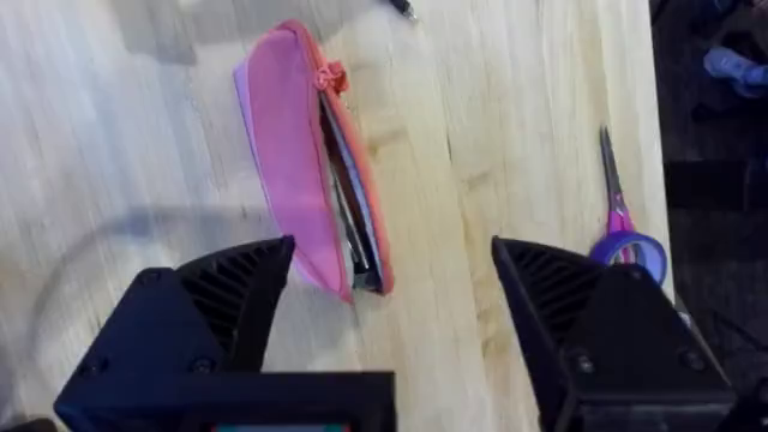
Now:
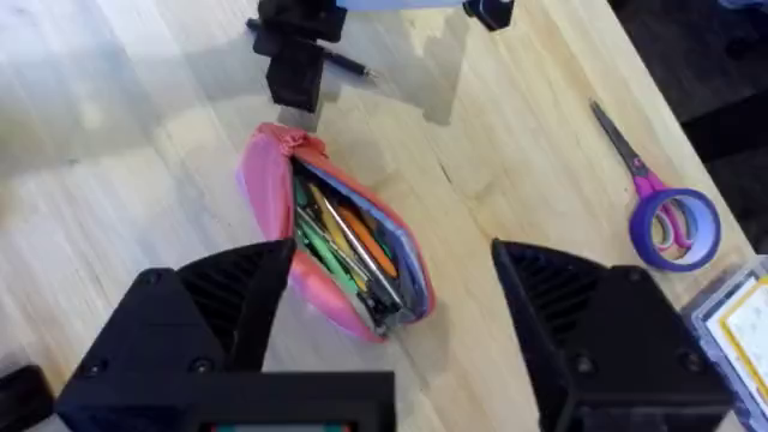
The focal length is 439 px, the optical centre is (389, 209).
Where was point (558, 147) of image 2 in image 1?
[558, 158]
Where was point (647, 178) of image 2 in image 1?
[621, 216]
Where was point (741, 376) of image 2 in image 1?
hidden
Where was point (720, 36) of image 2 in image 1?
[693, 97]
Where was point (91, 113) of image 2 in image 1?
out of view
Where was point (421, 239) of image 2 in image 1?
[404, 205]
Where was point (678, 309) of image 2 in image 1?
hidden
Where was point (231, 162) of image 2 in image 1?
[231, 54]
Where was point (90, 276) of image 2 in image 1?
[24, 128]
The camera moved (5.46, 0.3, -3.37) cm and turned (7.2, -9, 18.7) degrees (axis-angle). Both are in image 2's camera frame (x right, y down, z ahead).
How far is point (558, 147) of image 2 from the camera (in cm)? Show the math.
In image 1: (558, 158)
Lens distortion: small
Without the rotation = (558, 158) rotated by (-7.2, 9, -18.7) degrees = (620, 145)
Shift in x = 620 − 558 = 62 px
Pixels from centre = 620 − 389 = 231 px
Depth = (focal length × move right − pixels from centre × move ahead) ÷ shift = (439 × 5.46 − 231 × (-3.37)) ÷ 62 = (2396.94 − (-778.47)) ÷ 62 = 3175.41 ÷ 62 = 51.2 cm
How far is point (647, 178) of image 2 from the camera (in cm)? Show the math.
In image 1: (621, 216)
Lens distortion: small
Without the rotation = (621, 216) rotated by (-7.2, 9, -18.7) degrees = (714, 179)
Shift in x = 714 − 647 = 67 px
Pixels from centre = 714 − 389 = 325 px
Depth = (focal length × move right − pixels from centre × move ahead) ÷ shift = (439 × 5.46 − 325 × (-3.37)) ÷ 67 = (2396.94 − (-1095.25)) ÷ 67 = 3492.19 ÷ 67 = 52.1 cm
